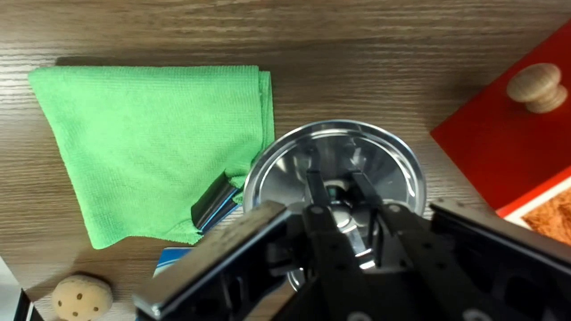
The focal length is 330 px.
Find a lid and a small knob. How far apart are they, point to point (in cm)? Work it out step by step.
Lid: pixel (353, 145), depth ≈ 17.3 cm
Small knob: pixel (536, 89), depth ≈ 16.7 cm
Difference across the image ≈ 9.6 cm
Depth difference = 17.3 - 16.7 = 0.6 cm
Total distance = √(difference across the image² + depth difference²) = √(9.6² + 0.6²) = 9.6 cm
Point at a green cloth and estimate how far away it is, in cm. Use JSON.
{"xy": [159, 127], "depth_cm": 23.2}
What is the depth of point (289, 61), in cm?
21.7
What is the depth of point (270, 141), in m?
0.242
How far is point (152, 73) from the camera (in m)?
0.211
